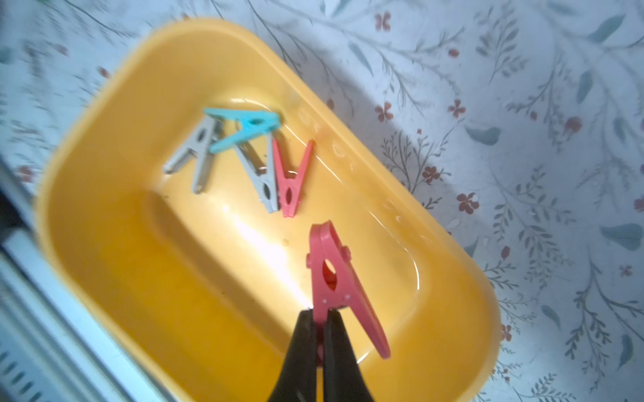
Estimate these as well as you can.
Is the distance from the camera to the red clothespin near (332, 274) greater than the distance to the teal clothespin near (249, 128)? Yes or no? No
Along the viewing direction, how far away is the storage box near (87, 195)? No need to be exact. 14 centimeters
How much distance separates the camera from the spot at (307, 297)? No need to be exact. 19 centimeters
The teal clothespin near (249, 128) to the red clothespin near (332, 274), how far? No need to be exact. 12 centimeters
From where this photo was taken, how far away is the spot at (232, 80)? No need to be exact. 16 centimeters
Quick sanity check: the spot at (278, 219) more than 40 centimeters out from the camera? Yes or no? No
Can you tell how much farther the camera is from the spot at (183, 174) than from the spot at (152, 94)? No need to be exact. 5 centimeters
